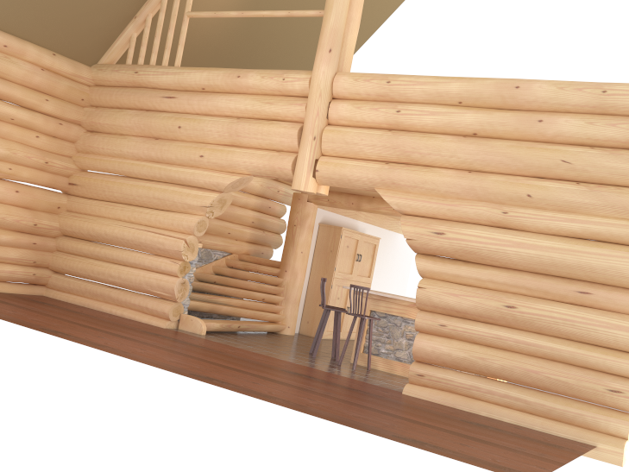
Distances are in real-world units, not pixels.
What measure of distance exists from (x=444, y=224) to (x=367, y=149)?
5.63 ft

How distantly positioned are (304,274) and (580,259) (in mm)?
7277

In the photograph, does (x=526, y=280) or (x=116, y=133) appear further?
(x=116, y=133)

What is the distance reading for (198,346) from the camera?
11.4m

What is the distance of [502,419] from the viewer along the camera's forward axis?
9.66 metres

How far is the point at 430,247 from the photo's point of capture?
10557 millimetres

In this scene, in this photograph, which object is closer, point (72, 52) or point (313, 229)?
point (72, 52)

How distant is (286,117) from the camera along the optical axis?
12.3 m

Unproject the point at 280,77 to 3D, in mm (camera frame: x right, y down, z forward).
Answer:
(-535, -2528, 12334)

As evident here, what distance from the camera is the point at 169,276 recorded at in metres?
13.0

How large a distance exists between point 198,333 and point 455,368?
466cm

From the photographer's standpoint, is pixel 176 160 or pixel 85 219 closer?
pixel 176 160

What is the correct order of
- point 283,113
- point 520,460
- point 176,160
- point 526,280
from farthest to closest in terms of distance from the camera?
point 176,160, point 283,113, point 526,280, point 520,460

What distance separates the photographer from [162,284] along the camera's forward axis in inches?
510

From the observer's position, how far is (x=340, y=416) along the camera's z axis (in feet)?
26.2

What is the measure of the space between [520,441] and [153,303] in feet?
22.8

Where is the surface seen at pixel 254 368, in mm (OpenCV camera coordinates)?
(-798, 1780, 10198)

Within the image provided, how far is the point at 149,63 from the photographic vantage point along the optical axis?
14.1m

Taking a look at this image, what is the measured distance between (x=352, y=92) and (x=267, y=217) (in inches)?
227

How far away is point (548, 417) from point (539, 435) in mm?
469

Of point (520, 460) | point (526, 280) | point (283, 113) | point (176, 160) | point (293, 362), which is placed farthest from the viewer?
point (176, 160)

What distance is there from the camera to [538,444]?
8.45m

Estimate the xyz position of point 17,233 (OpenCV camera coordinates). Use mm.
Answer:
(-5322, -43, 13832)
